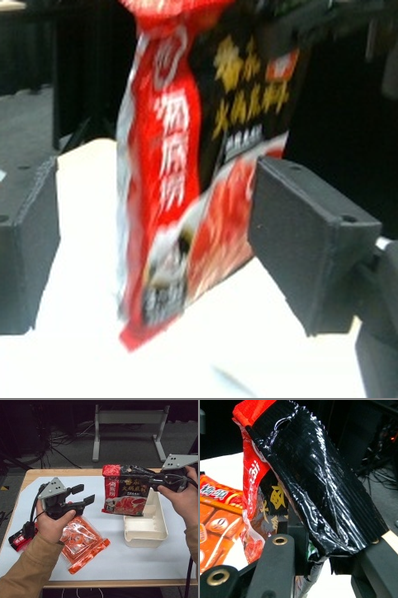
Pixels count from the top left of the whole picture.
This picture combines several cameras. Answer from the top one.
**Question:** The packet located at (x=191, y=167) is less than 9.8 cm from camera, true? Answer yes or no.
**Answer:** No.

**Question:** Distance of pixel (x=282, y=29) from the lens? Tell me briefly.
**Answer:** Estimated at 21.3 cm.

**Question:** Depth-wise, pixel (x=164, y=212) or pixel (x=210, y=214): which comes first? Answer in a sentence.
**Answer:** Pixel (x=164, y=212) is the nearer one.

**Question:** What's the camera depth reading for pixel (x=284, y=70)? Tell me briefly.
**Answer:** 24.0 cm, roughly.

